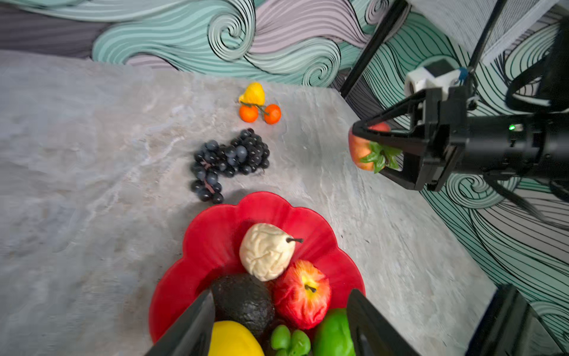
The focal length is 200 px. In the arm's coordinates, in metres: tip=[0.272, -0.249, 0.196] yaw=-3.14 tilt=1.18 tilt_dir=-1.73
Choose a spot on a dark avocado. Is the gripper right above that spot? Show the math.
Dark avocado: pixel (243, 300)
Spot straight below the gripper: (230, 323)
Error right in the picture ≈ 0.013 m
Error up in the picture ≈ 0.020 m
Picture right, in the arm's axes = (cos(yaw), sin(yaw)) = (cos(-3.14), sin(-3.14)) = (-1.000, -0.002)
Picture up, in the arm's axes = (-sin(yaw), cos(yaw)) = (0.002, -1.000)
Move = error right × picture right + error up × picture up = 0.013 × (-1.000, -0.002) + 0.020 × (0.002, -1.000) = (-0.013, -0.020) m
Goal = tip + move = (0.272, -0.249) + (-0.013, -0.020) = (0.259, -0.269) m
Distance to move = √((-0.013)² + (-0.020)²) = 0.024 m
Lined up (within 0.02 m)? 0.024 ≥ 0.02, so no
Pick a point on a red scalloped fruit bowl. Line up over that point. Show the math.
Red scalloped fruit bowl: pixel (215, 237)
Spot straight below the gripper: (230, 323)
Error right in the picture ≈ -0.027 m
Error up in the picture ≈ 0.088 m
Picture right, in the arm's axes = (cos(yaw), sin(yaw)) = (cos(-3.14), sin(-3.14)) = (-1.000, -0.002)
Picture up, in the arm's axes = (-sin(yaw), cos(yaw)) = (0.002, -1.000)
Move = error right × picture right + error up × picture up = -0.027 × (-1.000, -0.002) + 0.088 × (0.002, -1.000) = (0.027, -0.088) m
Goal = tip + move = (0.272, -0.249) + (0.027, -0.088) = (0.299, -0.337) m
Distance to move = √(0.027² + (-0.088)²) = 0.092 m
Lined up before moving (within 0.02 m)? 0.092 ≥ 0.02, so no
